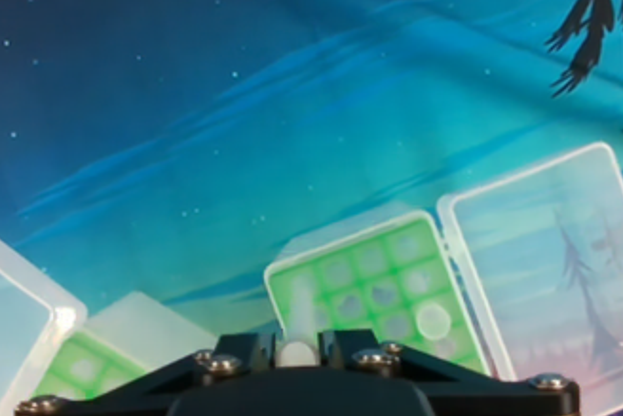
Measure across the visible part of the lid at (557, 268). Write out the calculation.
Real span ≈ 15.9 cm
Opposite edges: (522, 172), (610, 413)
Span in the image = √((610 − 522)² + (413 − 172)²) = 257 px
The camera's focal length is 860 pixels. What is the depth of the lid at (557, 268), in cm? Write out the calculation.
Distance from the camera = focal length × real span ÷ span in the image = 860 × 15.9 ÷ 257 = 53.2 cm
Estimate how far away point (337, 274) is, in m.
0.416
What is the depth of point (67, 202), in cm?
55.3
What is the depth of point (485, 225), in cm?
54.3
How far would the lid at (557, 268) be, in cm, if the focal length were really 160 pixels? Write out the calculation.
Distance from the camera = focal length × real span ÷ span in the image = 160 × 15.9 ÷ 257 = 9.9 cm
